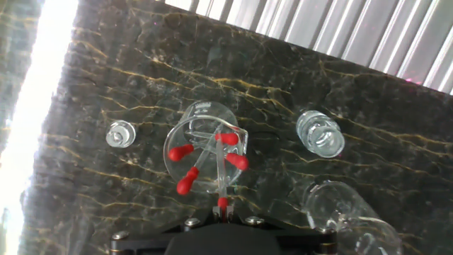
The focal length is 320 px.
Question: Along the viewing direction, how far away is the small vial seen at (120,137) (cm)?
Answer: 42.6 centimetres

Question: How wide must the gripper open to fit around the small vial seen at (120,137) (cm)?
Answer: 3.4 centimetres

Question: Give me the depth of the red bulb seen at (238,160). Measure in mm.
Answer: 320 millimetres

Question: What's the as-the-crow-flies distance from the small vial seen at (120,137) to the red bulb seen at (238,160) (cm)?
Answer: 18.7 centimetres

